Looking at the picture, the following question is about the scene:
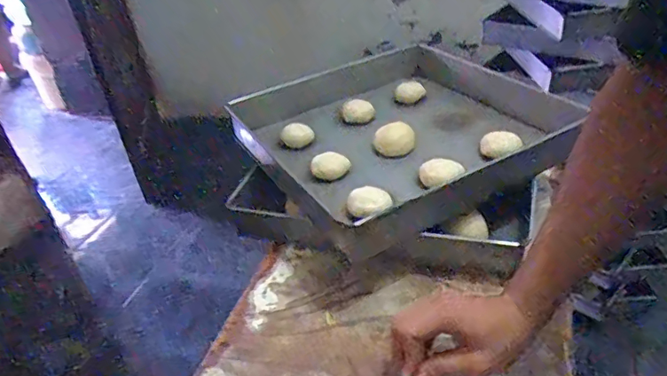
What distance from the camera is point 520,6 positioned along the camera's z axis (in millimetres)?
1094

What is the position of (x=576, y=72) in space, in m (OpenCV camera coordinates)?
(0.517, -0.247, 1.078)

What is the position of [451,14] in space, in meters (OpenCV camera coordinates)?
(0.253, -0.371, 1.081)

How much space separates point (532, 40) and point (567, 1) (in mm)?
98

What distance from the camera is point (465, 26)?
111.4 cm

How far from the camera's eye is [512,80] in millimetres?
1138

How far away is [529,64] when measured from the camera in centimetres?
111.2

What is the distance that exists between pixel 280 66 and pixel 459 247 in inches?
17.08

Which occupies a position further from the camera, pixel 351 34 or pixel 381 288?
pixel 351 34

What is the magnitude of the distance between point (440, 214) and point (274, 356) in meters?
0.270

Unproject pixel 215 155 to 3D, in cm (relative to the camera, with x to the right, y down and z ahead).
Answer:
(-17.8, -4.9, 76.6)

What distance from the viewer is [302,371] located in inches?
21.79

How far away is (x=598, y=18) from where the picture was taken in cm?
104.4

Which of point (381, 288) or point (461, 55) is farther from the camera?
point (461, 55)

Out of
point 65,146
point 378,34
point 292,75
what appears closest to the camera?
point 65,146

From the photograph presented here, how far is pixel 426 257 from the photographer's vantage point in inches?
25.62

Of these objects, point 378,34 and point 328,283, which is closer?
point 328,283

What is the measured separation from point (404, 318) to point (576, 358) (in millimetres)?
185

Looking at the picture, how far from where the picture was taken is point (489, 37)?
111.4 centimetres

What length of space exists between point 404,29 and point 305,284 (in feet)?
2.025

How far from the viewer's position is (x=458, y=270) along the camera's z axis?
630 millimetres

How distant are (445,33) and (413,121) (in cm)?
21.2

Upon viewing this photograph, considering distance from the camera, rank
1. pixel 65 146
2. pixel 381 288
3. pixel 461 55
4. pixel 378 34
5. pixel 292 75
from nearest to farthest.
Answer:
pixel 65 146, pixel 381 288, pixel 292 75, pixel 378 34, pixel 461 55
